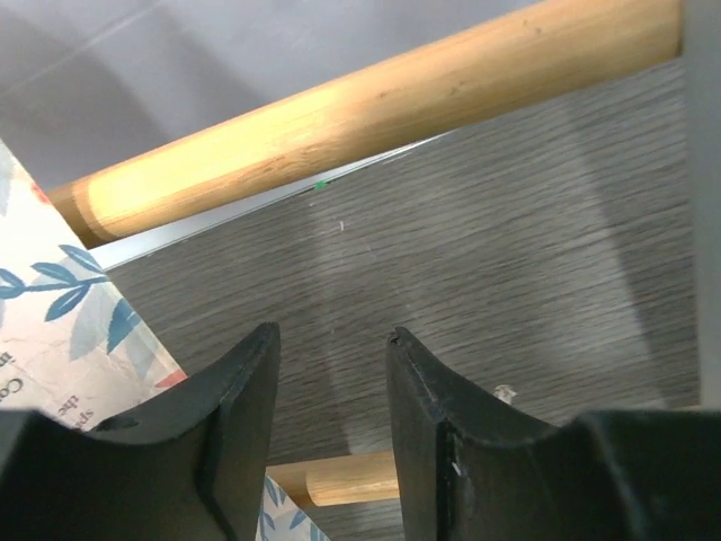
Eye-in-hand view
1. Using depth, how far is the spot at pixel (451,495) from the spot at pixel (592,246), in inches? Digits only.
5.8
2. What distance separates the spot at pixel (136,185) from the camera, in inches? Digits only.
3.6
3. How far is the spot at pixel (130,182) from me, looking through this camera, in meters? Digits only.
0.091
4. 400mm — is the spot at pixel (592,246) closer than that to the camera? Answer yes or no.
yes
